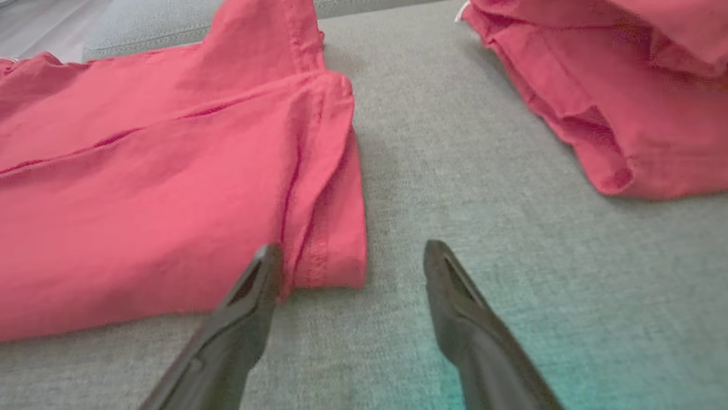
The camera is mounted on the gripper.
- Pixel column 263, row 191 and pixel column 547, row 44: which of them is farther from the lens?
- pixel column 547, row 44
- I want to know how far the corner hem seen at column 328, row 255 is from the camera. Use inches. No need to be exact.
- about 4 in
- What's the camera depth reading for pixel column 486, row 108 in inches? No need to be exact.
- about 7 in
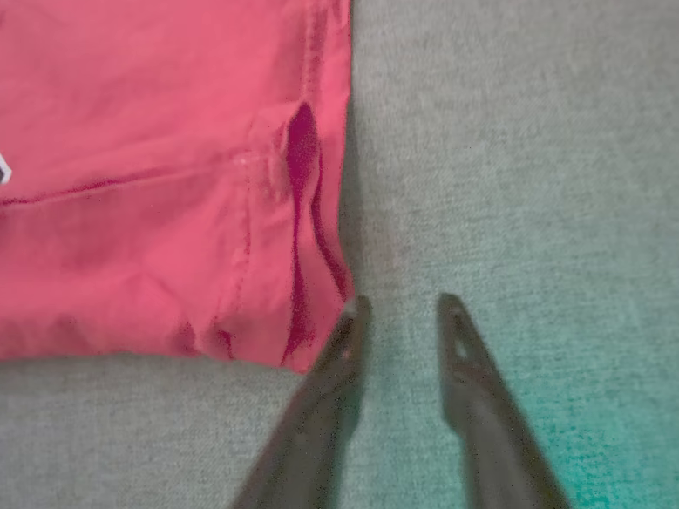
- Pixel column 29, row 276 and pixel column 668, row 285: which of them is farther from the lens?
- pixel column 29, row 276
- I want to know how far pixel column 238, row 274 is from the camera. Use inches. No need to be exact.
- about 4 in
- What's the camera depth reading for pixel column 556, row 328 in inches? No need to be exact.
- about 4 in
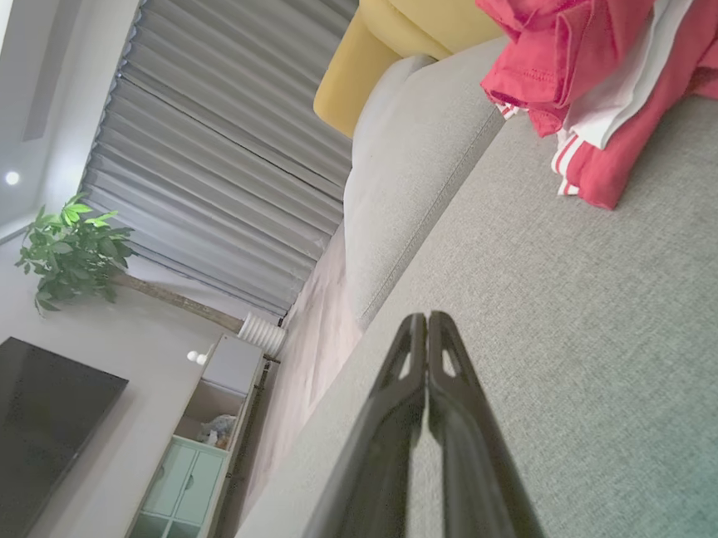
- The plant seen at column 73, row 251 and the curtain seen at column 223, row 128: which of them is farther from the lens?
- the curtain
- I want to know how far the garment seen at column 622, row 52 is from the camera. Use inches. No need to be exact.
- about 6 in
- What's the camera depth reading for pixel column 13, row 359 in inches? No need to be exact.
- about 102 in
